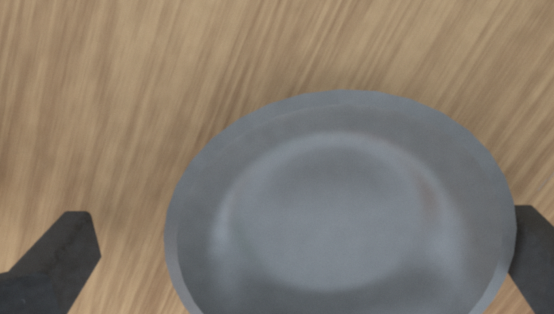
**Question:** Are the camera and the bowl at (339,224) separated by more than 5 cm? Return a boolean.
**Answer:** True

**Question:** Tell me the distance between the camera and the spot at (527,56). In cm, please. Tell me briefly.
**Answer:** It's 10.3 cm away.

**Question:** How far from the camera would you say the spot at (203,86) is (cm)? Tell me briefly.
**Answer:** Looks like 10.8 cm.

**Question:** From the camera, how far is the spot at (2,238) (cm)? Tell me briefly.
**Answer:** Estimated at 12.9 cm.

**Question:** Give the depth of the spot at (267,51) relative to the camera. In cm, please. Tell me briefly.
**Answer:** I'd say 10.4 cm.

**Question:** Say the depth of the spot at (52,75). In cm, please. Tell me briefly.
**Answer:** I'd say 10.8 cm.

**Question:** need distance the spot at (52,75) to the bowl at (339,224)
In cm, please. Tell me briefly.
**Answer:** My estimate is 8.1 cm.

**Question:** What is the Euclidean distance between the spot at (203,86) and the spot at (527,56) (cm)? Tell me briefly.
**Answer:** roughly 7.6 cm

